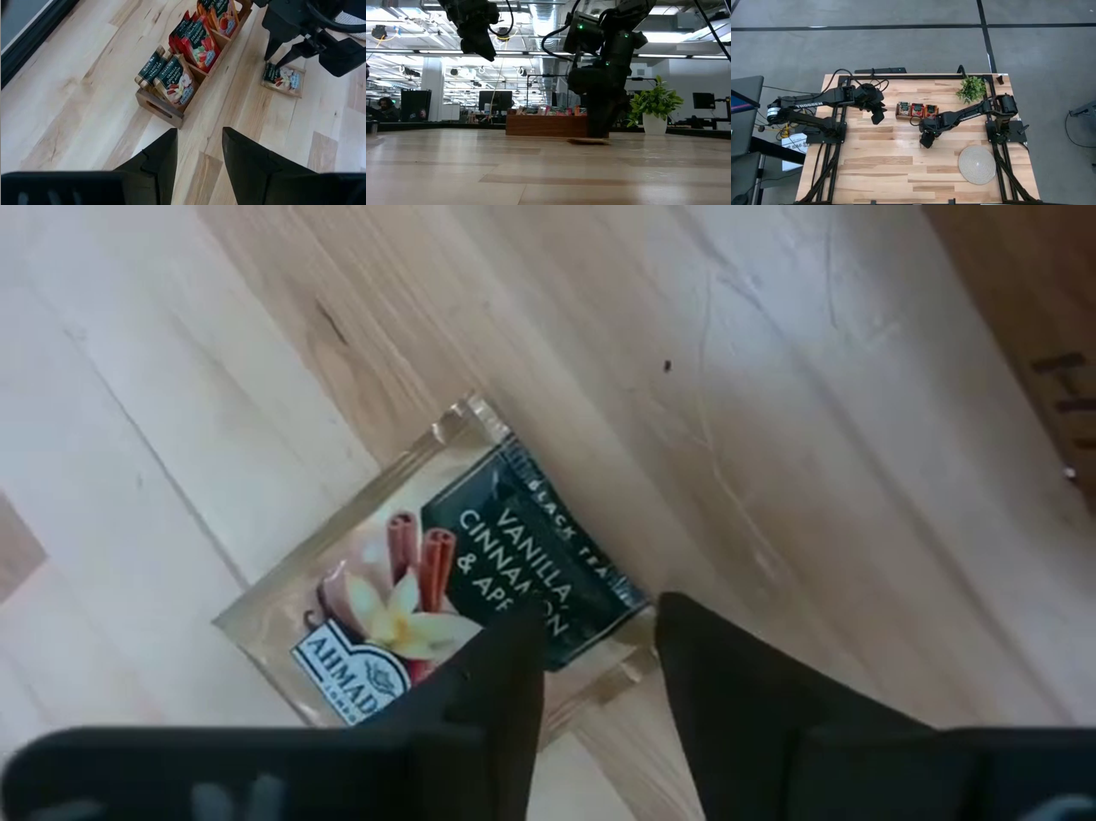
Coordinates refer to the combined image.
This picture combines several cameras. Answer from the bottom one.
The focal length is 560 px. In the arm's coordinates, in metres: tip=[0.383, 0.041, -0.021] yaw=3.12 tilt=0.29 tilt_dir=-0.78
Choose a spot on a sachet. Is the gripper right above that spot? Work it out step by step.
Sachet: pixel (589, 616)
Going straight down, the gripper lands at: (604, 611)
Offset right in the image ≈ -0.001 m
Offset up in the image ≈ 0.003 m
Image right, in the arm's axes = (cos(yaw), sin(yaw)) = (cos(3.12), sin(3.12)) = (-1.000, 0.022)
Image up, in the arm's axes = (-sin(yaw), cos(yaw)) = (-0.022, -1.000)
Move = offset right × image right + offset up × image up = -0.001 × (-1.000, 0.022) + 0.003 × (-0.022, -1.000) = (0.001, -0.003) m
Goal = tip + move = (0.383, 0.041) + (0.001, -0.003) = (0.384, 0.038) m
Distance to move = √(0.001² + (-0.003)²) = 0.003 m
Lined up (within 0.02 m)? 0.003 < 0.02, so yes
